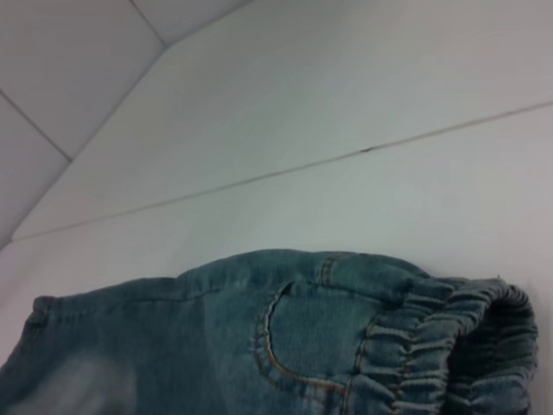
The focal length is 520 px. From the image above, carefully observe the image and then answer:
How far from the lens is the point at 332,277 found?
299 mm

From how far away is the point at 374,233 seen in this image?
37.6 centimetres

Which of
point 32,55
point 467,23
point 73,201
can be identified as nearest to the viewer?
point 467,23

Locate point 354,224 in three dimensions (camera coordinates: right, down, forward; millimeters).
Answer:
(56, 12, 396)

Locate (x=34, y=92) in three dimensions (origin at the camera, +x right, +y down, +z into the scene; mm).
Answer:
(-449, -212, 964)

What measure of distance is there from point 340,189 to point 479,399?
0.784 ft

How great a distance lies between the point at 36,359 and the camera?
0.526 meters

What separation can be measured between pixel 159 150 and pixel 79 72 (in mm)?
385

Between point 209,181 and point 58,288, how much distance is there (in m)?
0.226

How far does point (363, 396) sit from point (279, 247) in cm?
20.6

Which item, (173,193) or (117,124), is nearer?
(173,193)

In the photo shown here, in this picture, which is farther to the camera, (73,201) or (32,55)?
(32,55)

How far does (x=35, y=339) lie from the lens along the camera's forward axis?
1.801 feet

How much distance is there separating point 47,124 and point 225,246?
655 mm

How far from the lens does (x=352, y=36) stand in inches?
25.60

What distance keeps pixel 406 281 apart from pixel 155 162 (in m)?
0.548

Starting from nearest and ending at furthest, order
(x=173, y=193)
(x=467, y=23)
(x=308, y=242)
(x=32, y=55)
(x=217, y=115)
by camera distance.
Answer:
(x=308, y=242)
(x=467, y=23)
(x=173, y=193)
(x=217, y=115)
(x=32, y=55)

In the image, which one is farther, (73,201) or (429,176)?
(73,201)

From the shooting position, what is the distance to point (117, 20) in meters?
1.105

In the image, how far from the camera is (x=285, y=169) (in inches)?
20.26

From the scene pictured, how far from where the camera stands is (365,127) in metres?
0.484

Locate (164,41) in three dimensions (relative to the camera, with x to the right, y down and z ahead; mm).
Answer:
(-265, -380, 1196)

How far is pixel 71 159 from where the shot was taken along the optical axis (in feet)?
3.305
